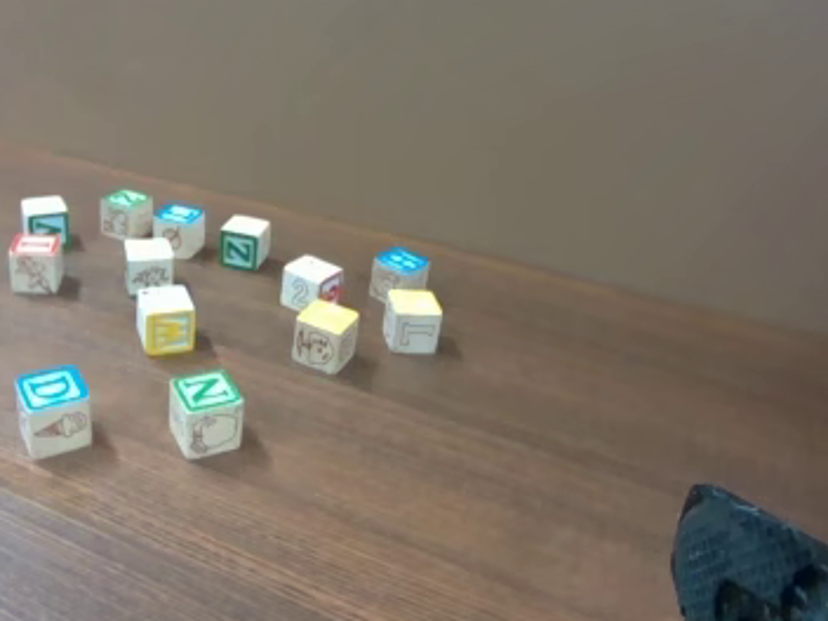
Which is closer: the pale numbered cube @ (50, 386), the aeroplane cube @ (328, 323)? pale numbered cube
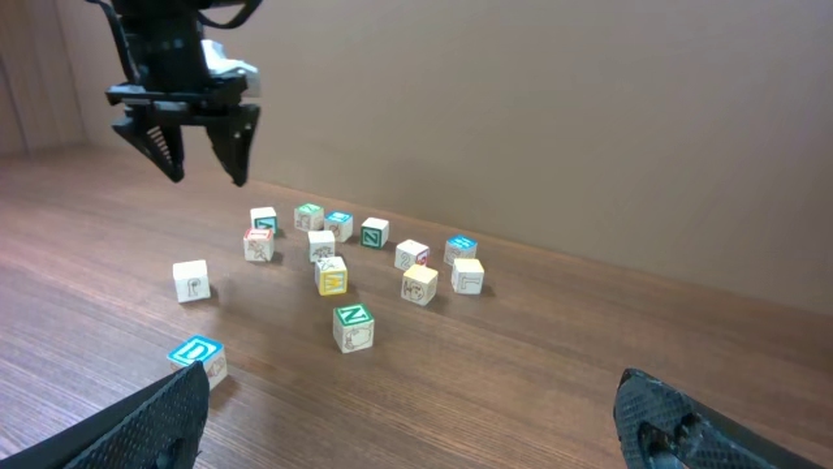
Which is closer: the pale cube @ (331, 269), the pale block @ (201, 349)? pale block
